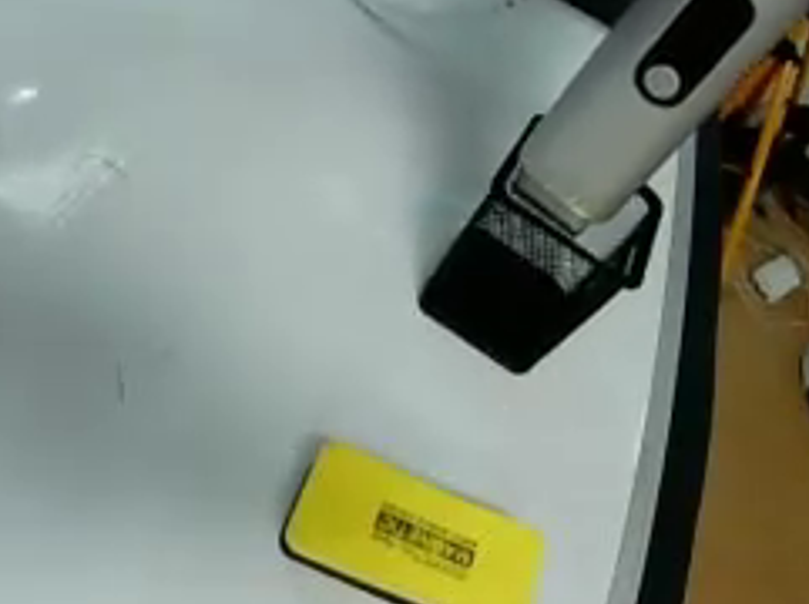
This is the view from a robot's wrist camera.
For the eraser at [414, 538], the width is 52 mm.
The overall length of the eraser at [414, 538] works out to 111 mm.
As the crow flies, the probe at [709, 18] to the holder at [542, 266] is 151 mm.
